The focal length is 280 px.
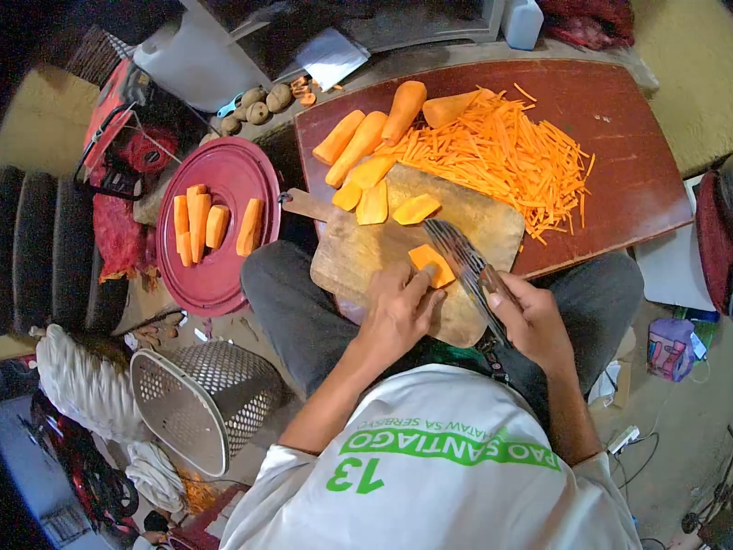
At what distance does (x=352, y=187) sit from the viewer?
0.44 meters

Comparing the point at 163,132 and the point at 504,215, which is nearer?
the point at 504,215

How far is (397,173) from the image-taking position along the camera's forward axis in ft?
1.39

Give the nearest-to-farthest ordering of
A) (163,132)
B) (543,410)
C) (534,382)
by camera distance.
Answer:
(543,410) → (534,382) → (163,132)

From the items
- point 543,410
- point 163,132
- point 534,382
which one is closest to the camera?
point 543,410

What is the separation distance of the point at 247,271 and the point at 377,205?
0.836ft

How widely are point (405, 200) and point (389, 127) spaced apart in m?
0.13

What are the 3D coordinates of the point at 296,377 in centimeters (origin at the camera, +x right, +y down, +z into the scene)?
(-12.3, 17.2, 44.7)

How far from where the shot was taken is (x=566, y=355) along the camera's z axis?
270 mm

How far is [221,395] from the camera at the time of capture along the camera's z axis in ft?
2.06

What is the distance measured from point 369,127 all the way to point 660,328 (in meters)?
1.22

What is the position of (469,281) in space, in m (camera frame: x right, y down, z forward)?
(0.147, 0.009, 0.385)

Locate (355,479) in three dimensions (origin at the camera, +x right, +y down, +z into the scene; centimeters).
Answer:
(-1.6, 18.1, 20.2)

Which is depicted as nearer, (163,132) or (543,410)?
(543,410)

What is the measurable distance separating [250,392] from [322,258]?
0.56 m

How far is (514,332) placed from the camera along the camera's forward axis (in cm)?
29.0

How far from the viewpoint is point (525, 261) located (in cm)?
39.8

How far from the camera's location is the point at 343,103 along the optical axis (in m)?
0.47

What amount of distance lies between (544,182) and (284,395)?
1.00m

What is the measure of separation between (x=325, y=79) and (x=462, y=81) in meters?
0.32

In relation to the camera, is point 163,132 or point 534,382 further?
point 163,132

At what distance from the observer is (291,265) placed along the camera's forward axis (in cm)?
47.5

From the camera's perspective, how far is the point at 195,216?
567mm
